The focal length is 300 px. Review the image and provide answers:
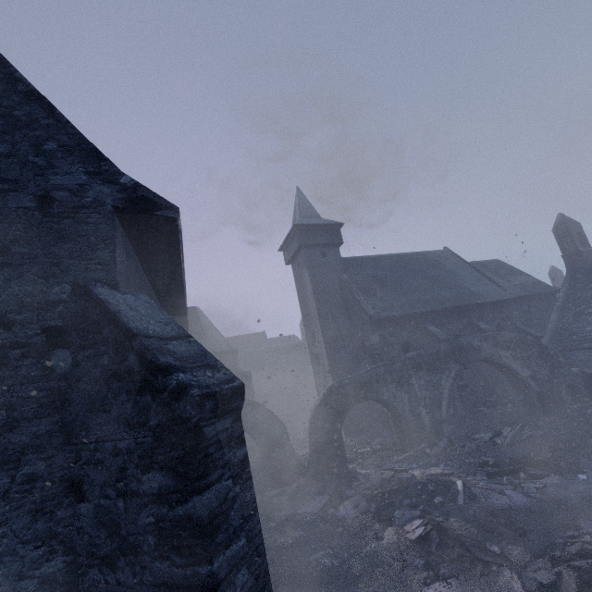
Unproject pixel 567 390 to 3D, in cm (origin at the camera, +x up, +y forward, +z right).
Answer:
(-552, 1723, 1581)

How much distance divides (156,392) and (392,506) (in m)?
9.89

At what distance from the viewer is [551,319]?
22.0 metres

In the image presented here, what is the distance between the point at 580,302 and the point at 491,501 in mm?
20181

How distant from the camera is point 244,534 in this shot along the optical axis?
236 centimetres

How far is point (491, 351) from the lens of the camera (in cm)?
1598

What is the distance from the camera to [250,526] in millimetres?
2439

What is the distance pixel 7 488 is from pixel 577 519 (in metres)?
11.2

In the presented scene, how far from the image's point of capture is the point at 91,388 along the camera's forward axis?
2662mm

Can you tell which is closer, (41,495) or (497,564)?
(41,495)

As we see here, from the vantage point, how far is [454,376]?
15.2 meters

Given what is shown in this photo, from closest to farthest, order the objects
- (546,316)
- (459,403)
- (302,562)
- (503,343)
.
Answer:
(302,562) → (503,343) → (459,403) → (546,316)

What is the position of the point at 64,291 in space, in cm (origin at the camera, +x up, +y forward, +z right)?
(4, 301, -236)

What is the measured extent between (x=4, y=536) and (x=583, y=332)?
2740 cm

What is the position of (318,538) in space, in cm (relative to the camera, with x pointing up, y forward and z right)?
(-675, 823, 63)

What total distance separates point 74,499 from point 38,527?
0.29 m

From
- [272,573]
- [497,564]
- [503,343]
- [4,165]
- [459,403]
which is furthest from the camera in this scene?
[459,403]

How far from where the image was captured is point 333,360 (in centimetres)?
2042

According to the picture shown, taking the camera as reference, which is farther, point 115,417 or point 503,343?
point 503,343

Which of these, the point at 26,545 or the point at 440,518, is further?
the point at 440,518

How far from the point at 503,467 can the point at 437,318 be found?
1188 cm

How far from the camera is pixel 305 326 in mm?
23672

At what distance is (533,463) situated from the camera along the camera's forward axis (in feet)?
33.1
